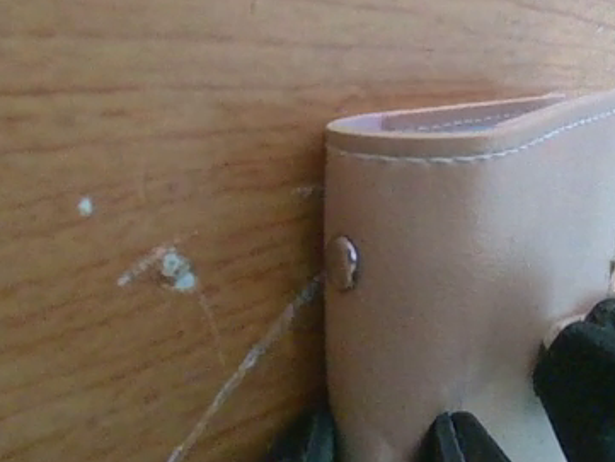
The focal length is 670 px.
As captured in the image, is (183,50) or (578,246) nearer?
(183,50)

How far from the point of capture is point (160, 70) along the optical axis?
69mm

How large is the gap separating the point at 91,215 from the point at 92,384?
1.8cm

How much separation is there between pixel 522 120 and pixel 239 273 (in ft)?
0.140

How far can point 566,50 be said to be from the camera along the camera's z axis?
5.14 inches

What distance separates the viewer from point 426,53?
3.90 inches

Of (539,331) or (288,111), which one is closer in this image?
(288,111)

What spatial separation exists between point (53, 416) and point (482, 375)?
0.057 m

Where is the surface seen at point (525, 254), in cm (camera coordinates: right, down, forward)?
(3.2, 0.3, 9.5)

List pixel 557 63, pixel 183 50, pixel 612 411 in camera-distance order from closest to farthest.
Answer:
pixel 183 50 < pixel 612 411 < pixel 557 63

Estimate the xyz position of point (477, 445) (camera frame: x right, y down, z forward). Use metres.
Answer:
(0.021, 0.026, 0.079)

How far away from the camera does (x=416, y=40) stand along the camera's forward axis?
0.318ft

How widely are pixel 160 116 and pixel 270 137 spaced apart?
0.015 meters

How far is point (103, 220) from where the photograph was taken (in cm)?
6.9

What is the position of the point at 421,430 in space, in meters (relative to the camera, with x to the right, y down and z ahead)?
(0.015, 0.026, 0.088)

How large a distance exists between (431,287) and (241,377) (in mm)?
27

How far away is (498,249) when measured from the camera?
88 mm

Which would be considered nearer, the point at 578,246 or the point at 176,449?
the point at 176,449

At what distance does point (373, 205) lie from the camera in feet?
0.263

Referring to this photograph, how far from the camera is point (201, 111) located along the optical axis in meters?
0.074

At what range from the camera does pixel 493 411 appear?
101 millimetres

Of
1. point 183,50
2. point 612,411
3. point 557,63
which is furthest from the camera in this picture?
point 557,63

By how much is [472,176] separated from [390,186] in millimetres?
10
